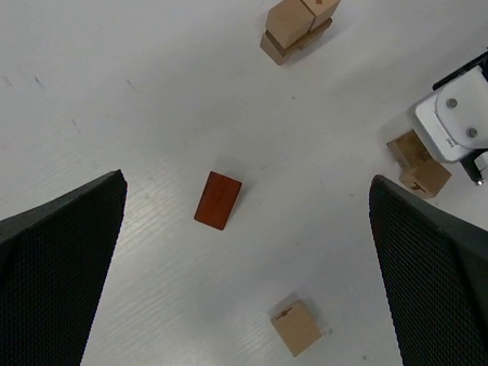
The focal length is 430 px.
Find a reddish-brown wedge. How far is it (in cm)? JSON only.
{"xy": [218, 198], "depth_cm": 37.7}
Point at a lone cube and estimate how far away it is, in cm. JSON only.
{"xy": [298, 326], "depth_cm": 35.6}
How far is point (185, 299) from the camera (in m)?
0.38
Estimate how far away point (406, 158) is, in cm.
40.4
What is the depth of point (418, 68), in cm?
45.9
